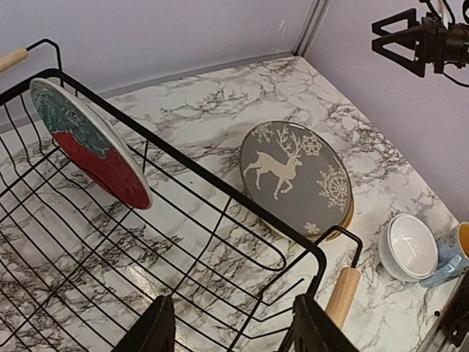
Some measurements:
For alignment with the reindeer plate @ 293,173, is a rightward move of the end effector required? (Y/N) Y
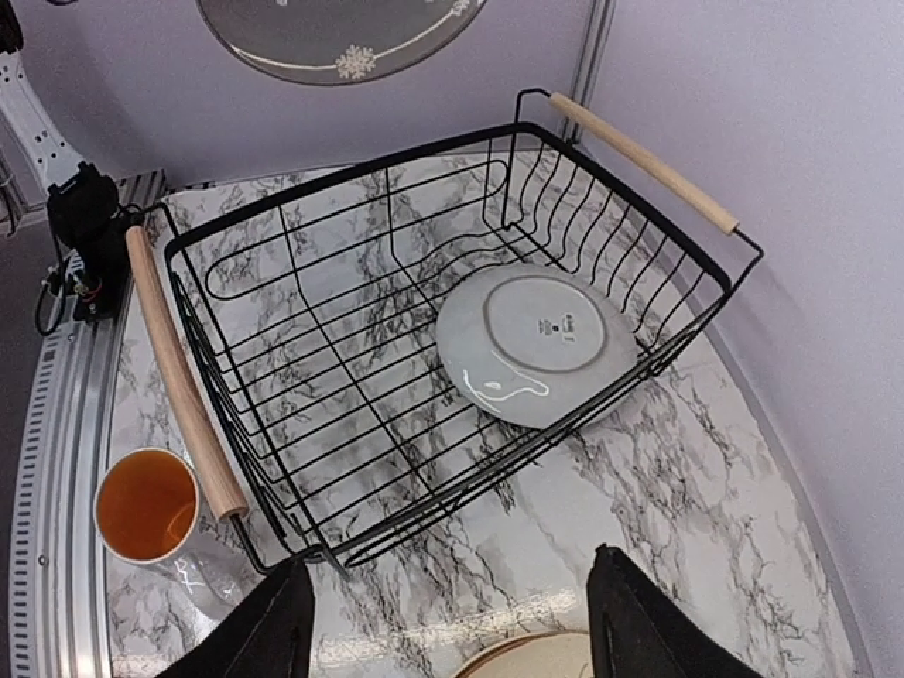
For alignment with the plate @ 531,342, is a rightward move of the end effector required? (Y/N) Y
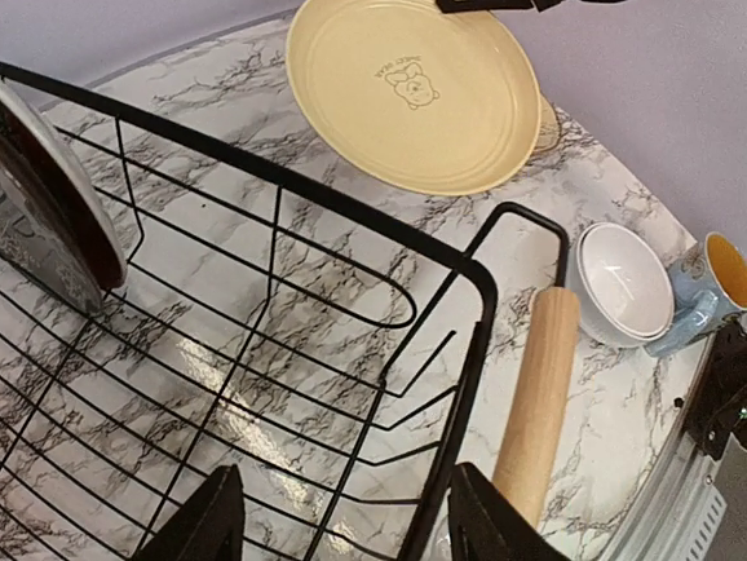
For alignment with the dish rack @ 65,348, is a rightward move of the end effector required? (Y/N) N
